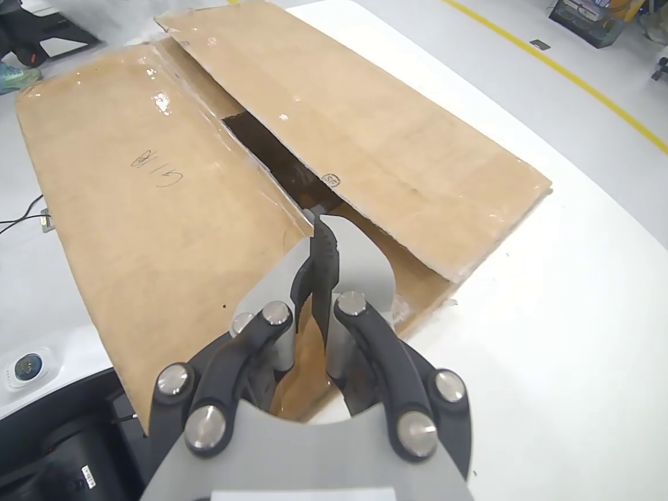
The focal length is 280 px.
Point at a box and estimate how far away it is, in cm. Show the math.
Pixel: (179, 156)
Endpoints: (67, 256), (451, 114)
Span in pixels = √((451 - 67)² + (256 - 114)²) = 409 px
Real span ≈ 25.6 cm
Distance from the camera = focal length · real span / span in pixels = 280 · 25.6 / 409 = 17.5 cm
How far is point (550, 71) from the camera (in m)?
1.63
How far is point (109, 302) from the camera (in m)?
0.14
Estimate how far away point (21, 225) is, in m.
1.00
